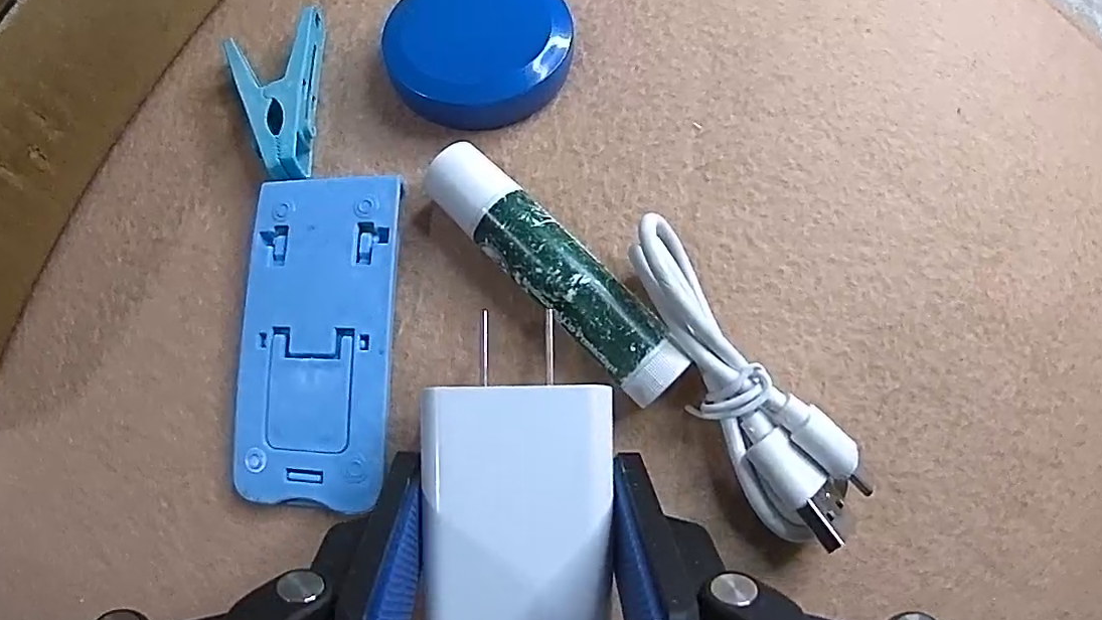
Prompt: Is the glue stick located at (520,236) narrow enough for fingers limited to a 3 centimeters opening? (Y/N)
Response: Y

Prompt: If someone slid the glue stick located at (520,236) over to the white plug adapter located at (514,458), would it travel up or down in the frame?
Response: down

